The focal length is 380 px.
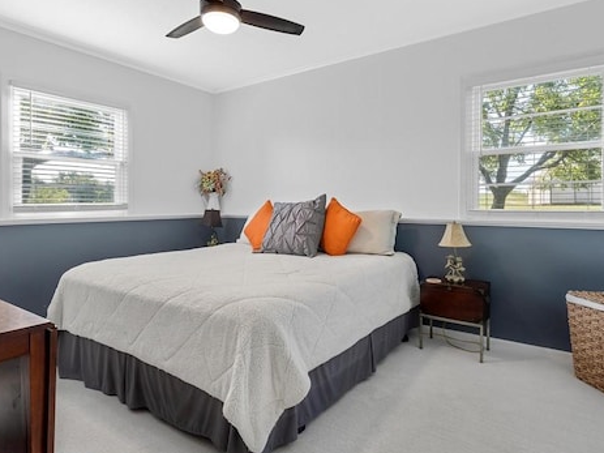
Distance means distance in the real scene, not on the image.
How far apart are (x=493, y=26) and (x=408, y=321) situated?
95.3 inches

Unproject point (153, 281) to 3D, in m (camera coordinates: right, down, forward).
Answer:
(-0.80, 0.29, 2.12)

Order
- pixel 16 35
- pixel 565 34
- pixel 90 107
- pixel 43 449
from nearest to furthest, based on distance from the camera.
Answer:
1. pixel 43 449
2. pixel 565 34
3. pixel 16 35
4. pixel 90 107

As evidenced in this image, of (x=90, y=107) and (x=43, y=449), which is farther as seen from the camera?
(x=90, y=107)

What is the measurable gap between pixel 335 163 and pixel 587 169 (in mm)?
2064

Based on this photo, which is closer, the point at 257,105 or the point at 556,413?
the point at 556,413

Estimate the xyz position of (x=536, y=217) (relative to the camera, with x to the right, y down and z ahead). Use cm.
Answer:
(177, -7, 282)

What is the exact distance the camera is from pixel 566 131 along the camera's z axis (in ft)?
8.77

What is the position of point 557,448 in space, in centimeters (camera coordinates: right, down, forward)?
(115, 100, 174)

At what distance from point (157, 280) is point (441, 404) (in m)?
1.70

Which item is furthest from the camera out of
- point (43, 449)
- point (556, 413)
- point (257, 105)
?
point (257, 105)

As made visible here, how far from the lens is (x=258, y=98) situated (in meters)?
4.36

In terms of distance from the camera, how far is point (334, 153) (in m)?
3.80

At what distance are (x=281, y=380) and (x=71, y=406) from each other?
1316 mm

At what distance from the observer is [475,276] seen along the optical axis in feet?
10.0

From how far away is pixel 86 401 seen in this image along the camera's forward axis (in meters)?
2.23

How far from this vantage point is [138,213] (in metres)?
4.07

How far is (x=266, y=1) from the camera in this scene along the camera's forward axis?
264cm

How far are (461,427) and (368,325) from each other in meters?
0.73

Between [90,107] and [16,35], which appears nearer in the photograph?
[16,35]

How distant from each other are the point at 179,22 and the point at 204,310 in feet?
7.80

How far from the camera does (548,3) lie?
2.60 metres

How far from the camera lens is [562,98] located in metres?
2.69
